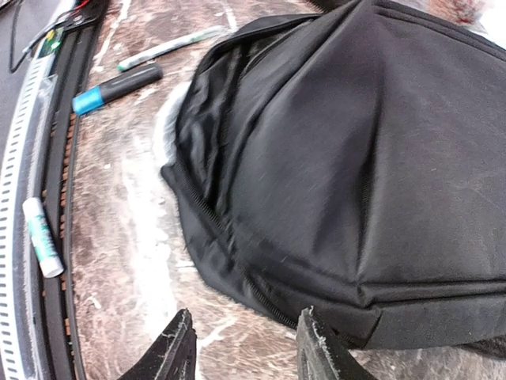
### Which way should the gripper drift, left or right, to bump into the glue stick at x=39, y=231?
left

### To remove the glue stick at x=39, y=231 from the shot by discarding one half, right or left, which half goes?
left

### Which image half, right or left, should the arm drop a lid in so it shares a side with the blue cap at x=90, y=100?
left

